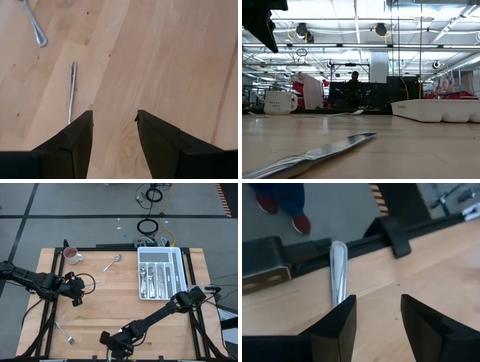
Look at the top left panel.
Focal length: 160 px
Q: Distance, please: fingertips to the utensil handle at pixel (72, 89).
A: ~0.187 m
